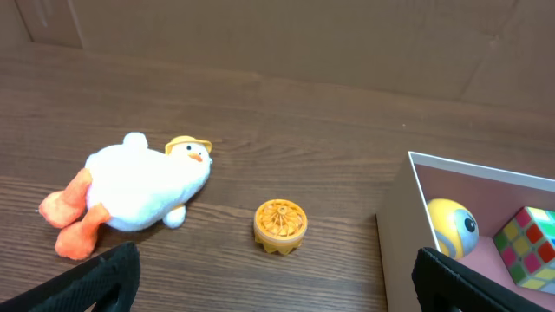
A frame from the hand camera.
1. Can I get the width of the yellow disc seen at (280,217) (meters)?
0.048 m
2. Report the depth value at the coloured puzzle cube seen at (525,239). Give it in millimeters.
270 mm
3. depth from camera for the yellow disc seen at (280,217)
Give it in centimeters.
27.6 cm
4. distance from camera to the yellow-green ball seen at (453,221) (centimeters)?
25.3 cm
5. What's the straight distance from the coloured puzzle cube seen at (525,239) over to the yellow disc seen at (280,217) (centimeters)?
23.8 cm
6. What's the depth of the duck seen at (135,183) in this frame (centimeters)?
23.6 cm
